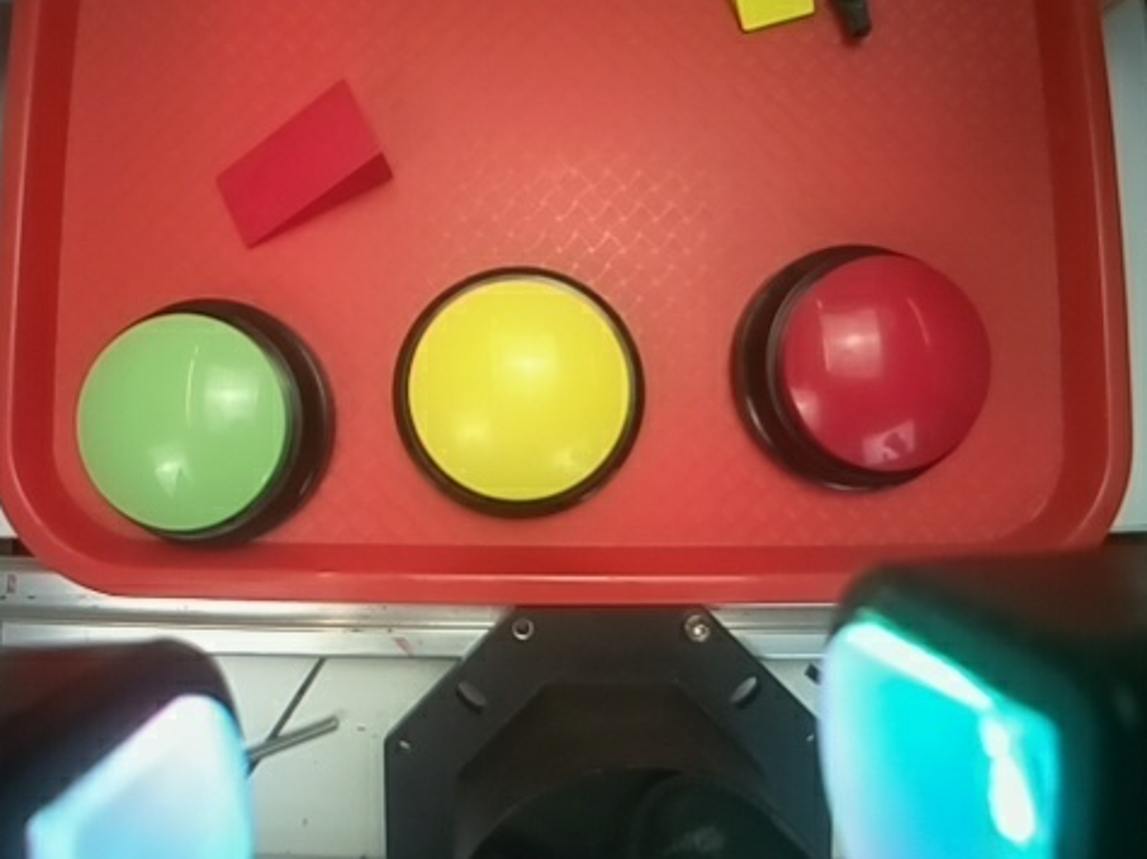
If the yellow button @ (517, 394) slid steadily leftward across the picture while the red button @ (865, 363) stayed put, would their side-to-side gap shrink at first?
No
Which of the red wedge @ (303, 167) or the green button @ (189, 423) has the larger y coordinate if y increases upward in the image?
The red wedge
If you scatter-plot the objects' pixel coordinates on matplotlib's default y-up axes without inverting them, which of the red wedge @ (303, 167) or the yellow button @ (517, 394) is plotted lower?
The red wedge
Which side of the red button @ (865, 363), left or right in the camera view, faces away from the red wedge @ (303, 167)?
Right
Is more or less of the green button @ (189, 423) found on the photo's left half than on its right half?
More
